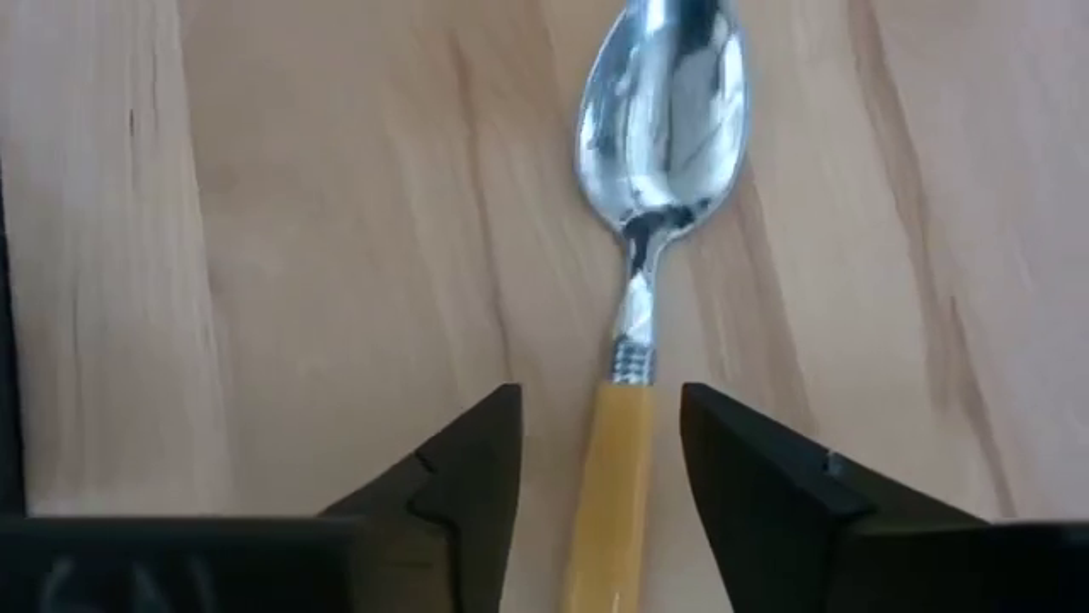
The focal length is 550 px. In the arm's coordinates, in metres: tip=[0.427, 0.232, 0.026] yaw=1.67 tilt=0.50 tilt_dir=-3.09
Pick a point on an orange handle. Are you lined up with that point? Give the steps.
Orange handle: pixel (606, 547)
Going straight down, the gripper lands at: (595, 396)
Gap right in the picture ≈ 0.002 m
Gap up in the picture ≈ -0.033 m
Picture right, in the arm's axes = (cos(yaw), sin(yaw)) = (cos(1.67), sin(1.67)) = (-0.099, 0.995)
Picture up, in the arm's axes = (-sin(yaw), cos(yaw)) = (-0.995, -0.099)
Move = gap right * picture right + gap up * picture up = 0.002 * (-0.099, 0.995) + (-0.033) * (-0.995, -0.099) = (0.033, 0.005) m
New position = tip + move = (0.427, 0.232) + (0.033, 0.005) = (0.460, 0.237) m
Distance to move = sqrt(0.033^2 + 0.005^2) = 0.033 m
Lined up (within 0.02 m)? 0.033 >= 0.02, so no
